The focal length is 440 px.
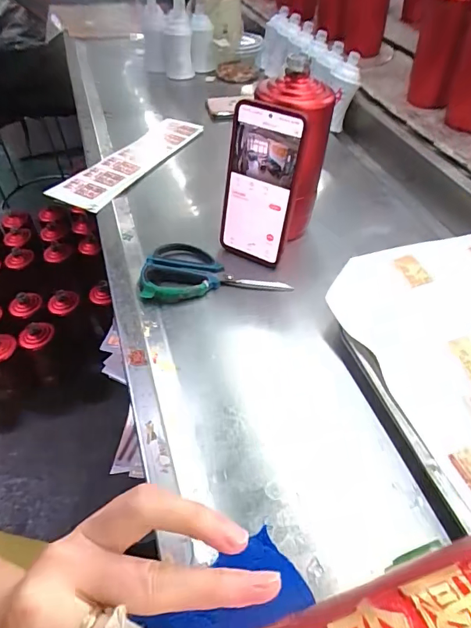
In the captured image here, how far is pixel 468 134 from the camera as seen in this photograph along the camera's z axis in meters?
0.730

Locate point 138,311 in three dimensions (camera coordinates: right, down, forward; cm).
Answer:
(-10.2, -0.2, 46.4)

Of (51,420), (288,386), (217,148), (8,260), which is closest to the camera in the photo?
(288,386)

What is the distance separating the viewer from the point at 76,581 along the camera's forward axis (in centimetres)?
19.4

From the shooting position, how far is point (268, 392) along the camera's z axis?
574 millimetres

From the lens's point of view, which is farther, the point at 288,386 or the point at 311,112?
the point at 288,386

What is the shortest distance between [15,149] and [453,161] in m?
1.742

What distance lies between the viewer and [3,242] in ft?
4.070

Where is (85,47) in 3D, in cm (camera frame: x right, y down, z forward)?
(-35.5, -62.8, 104.3)

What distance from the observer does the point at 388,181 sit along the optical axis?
0.741m

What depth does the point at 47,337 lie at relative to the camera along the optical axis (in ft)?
3.342

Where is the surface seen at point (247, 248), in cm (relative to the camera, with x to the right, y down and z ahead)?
(1.4, -7.8, 52.4)

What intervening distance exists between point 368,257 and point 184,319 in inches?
8.24

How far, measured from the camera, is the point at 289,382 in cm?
56.6

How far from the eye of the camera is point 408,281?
0.466 metres

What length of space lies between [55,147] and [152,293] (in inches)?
61.75

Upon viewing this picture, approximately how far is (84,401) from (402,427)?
912 millimetres

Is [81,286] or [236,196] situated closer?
[236,196]

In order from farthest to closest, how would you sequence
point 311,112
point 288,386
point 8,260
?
1. point 8,260
2. point 288,386
3. point 311,112

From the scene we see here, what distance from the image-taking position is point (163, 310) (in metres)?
0.472

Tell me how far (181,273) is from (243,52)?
74.5 centimetres

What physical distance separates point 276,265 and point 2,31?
50.96 inches

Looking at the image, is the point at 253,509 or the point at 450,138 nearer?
the point at 253,509
